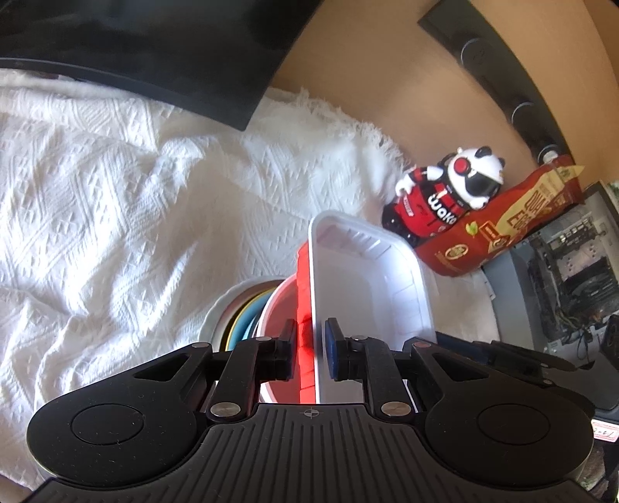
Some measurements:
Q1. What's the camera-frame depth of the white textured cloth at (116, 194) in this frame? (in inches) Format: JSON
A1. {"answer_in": 9.3}

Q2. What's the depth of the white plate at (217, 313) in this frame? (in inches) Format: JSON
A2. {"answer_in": 9.6}

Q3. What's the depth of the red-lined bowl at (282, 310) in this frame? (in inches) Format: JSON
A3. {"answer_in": 7.3}

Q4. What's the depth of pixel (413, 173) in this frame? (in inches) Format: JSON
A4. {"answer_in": 17.3}

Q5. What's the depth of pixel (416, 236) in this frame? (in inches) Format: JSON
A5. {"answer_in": 20.3}

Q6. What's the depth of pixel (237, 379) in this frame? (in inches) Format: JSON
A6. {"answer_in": 2.9}

